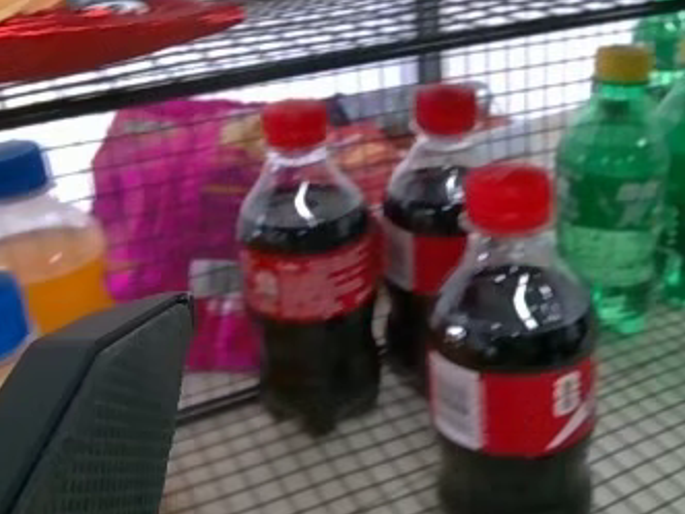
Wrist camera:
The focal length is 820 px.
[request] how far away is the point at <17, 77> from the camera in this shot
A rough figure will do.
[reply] about 6 in
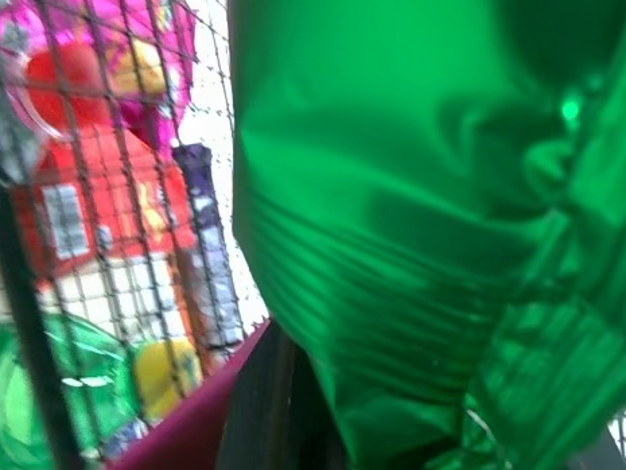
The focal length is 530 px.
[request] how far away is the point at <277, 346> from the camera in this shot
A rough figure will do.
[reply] about 3 in
